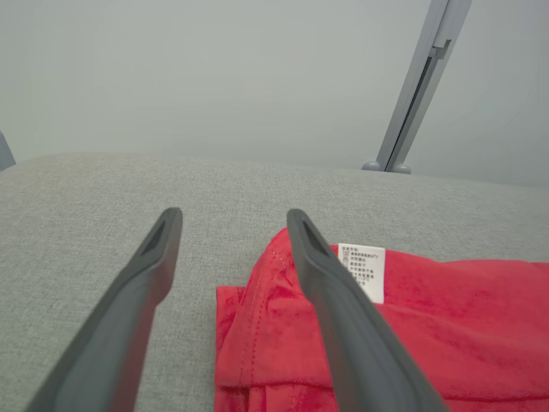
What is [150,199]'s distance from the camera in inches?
10.65

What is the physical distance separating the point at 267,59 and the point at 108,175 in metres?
0.395

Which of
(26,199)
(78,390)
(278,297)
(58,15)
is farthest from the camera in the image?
(58,15)

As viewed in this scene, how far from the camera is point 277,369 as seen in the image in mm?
129

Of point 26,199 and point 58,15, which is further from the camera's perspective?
point 58,15

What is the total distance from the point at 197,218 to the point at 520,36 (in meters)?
0.675

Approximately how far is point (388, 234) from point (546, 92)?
0.608 meters

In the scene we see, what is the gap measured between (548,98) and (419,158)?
0.260m

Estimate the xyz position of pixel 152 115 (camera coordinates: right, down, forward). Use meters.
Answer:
(-0.280, -0.211, 0.615)

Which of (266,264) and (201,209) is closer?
(266,264)

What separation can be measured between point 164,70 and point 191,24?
0.349 feet

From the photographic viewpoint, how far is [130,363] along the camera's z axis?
6.1cm

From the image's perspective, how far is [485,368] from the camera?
147 millimetres

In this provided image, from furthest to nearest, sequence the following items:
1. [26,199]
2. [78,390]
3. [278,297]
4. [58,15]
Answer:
[58,15], [26,199], [278,297], [78,390]

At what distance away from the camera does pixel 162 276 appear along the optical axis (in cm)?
7.8

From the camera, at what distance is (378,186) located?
340 mm

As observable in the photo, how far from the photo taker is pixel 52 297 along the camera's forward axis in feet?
0.565

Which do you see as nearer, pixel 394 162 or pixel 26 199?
pixel 26 199

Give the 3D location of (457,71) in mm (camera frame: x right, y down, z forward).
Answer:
(358, -264, 569)

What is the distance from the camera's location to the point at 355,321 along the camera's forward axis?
0.214 feet

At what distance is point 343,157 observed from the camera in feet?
2.225

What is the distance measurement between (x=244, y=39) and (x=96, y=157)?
361 mm

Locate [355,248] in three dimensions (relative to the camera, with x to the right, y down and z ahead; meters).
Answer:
(0.049, 0.025, 0.175)
